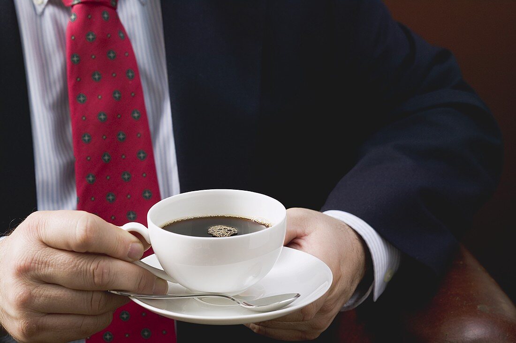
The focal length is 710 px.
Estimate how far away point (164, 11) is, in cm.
73.6
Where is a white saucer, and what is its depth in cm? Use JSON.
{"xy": [272, 283], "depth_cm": 53.8}
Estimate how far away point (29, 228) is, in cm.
51.3
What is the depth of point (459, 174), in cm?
75.6
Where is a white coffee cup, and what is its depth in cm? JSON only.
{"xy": [216, 252], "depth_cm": 48.2}
